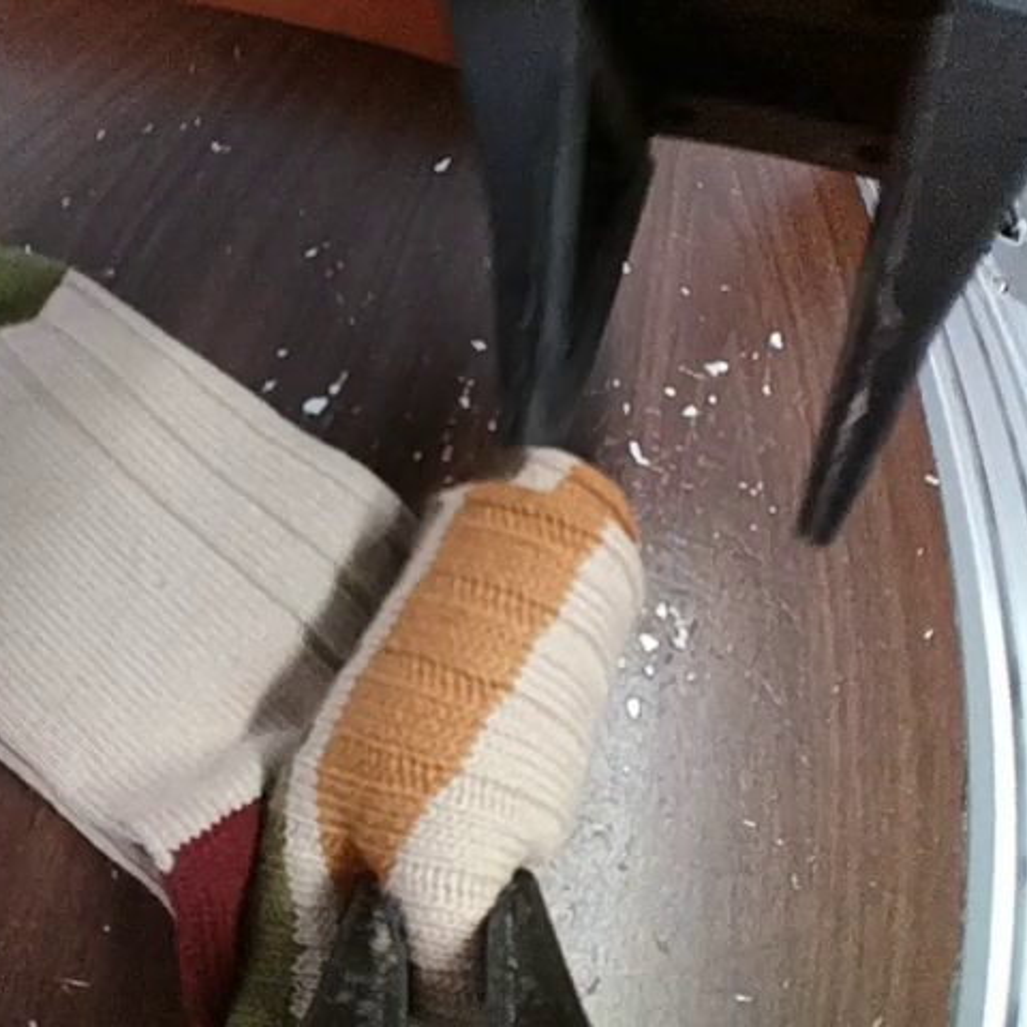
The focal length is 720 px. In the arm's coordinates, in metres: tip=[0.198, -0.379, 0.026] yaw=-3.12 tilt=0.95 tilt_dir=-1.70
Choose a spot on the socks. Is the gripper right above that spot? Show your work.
Socks: pixel (473, 664)
Spot straight below the gripper: (420, 900)
Error right in the image ≈ -0.001 m
Error up in the image ≈ 0.028 m
Image right, in the arm's axes = (cos(yaw), sin(yaw)) = (cos(-3.12), sin(-3.12)) = (-1.000, -0.022)
Image up, in the arm's axes = (-sin(yaw), cos(yaw)) = (0.022, -1.000)
Move = error right × image right + error up × image up = -0.001 × (-1.000, -0.022) + 0.028 × (0.022, -1.000) = (0.002, -0.028) m
Goal = tip + move = (0.198, -0.379) + (0.002, -0.028) = (0.200, -0.407) m
Distance to move = √(0.002² + (-0.028)²) = 0.028 m
Lined up (within 0.02 m)? 0.028 ≥ 0.02, so no
